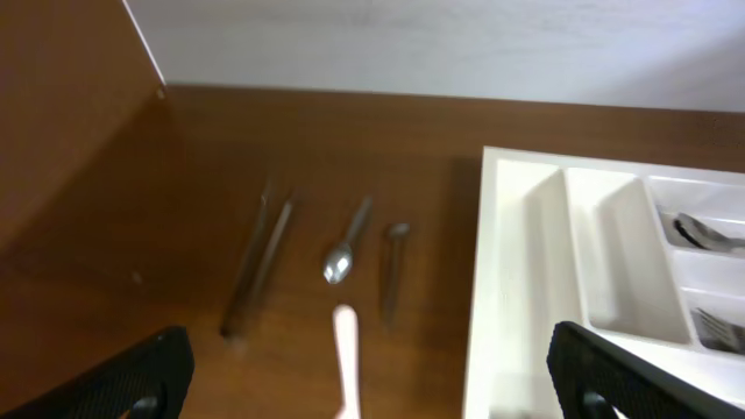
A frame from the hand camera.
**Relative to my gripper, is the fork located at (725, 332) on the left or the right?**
Right, that's it.

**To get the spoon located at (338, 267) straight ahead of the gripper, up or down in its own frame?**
Shift down.

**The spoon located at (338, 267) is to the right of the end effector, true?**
No

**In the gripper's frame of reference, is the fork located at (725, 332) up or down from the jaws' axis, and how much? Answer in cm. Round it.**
The gripper should go 18 cm down.

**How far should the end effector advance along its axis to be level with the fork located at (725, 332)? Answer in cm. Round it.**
About 19 cm along the axis.

